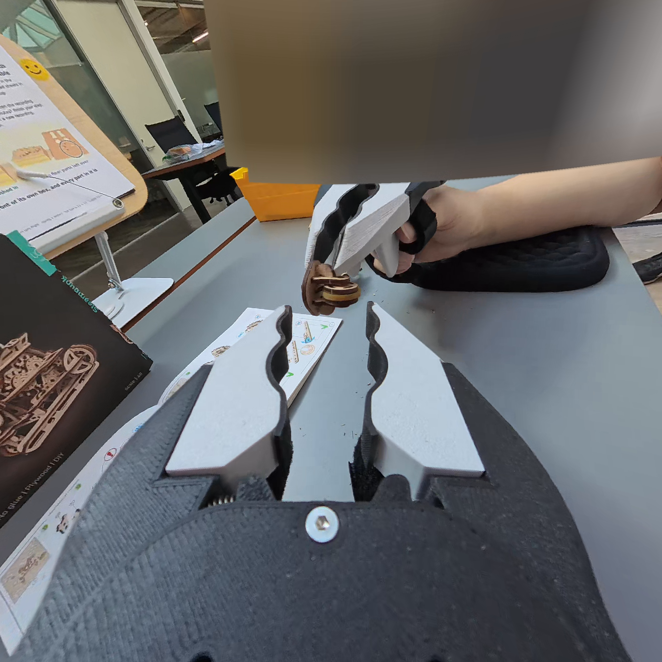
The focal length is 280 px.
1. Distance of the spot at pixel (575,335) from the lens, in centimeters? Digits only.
21.9
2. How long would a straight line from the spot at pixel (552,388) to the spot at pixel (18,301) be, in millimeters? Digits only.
409
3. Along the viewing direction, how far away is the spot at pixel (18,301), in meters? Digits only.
0.221
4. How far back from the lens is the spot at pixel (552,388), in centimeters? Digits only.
19.4
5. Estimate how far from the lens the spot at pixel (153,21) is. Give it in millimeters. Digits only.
3993
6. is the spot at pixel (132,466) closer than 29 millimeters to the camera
No
